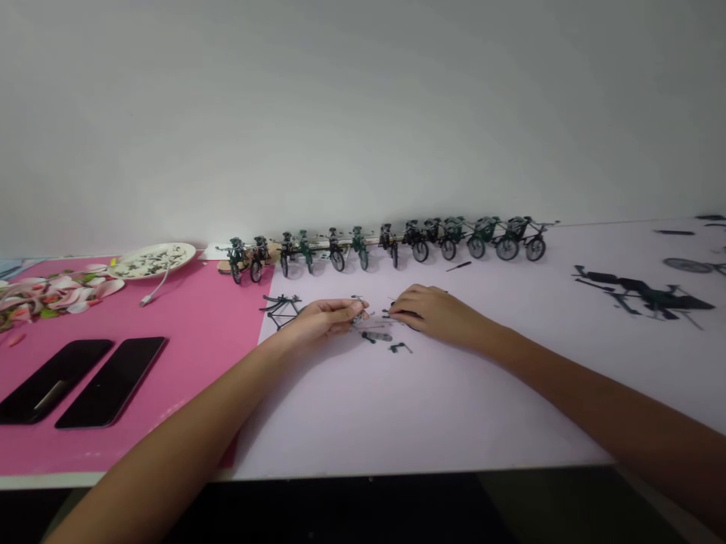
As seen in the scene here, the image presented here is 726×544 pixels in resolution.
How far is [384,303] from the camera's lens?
0.477 metres

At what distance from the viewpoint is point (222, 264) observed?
57.9 centimetres

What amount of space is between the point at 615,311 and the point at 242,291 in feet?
2.305

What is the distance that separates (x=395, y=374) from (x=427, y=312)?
121 mm

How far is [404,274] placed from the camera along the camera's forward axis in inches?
22.43

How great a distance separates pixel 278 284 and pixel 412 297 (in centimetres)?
29.8

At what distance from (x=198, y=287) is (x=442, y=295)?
51.9cm

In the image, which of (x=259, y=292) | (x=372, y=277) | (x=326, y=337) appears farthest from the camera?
(x=372, y=277)

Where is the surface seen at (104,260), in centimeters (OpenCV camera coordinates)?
(-80.6, -4.8, 61.8)

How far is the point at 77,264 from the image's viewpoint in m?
0.588

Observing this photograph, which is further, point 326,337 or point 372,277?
point 372,277

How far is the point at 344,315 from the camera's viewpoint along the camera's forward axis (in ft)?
1.091

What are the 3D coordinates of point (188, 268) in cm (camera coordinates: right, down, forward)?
(-46.3, -1.1, 56.4)

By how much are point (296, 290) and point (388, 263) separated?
0.794 ft

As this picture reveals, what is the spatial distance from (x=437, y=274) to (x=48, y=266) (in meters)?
1.120

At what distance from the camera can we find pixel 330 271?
0.565 metres

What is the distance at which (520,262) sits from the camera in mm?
631

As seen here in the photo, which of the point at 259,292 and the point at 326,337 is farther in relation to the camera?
the point at 259,292

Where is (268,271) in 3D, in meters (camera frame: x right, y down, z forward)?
(-0.233, -0.001, 0.558)

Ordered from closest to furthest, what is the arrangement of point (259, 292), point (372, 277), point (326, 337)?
point (326, 337)
point (259, 292)
point (372, 277)

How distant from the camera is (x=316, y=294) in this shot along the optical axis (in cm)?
49.4

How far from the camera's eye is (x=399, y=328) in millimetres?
419
